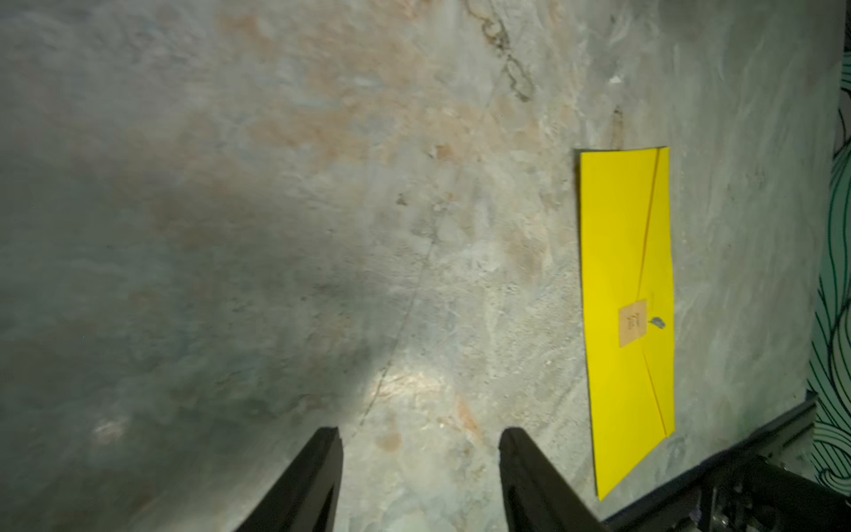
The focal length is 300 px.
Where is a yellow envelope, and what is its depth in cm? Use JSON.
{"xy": [625, 205], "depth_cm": 20.3}
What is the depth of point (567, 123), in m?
0.17
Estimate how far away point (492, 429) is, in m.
0.16
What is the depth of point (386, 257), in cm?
12.8
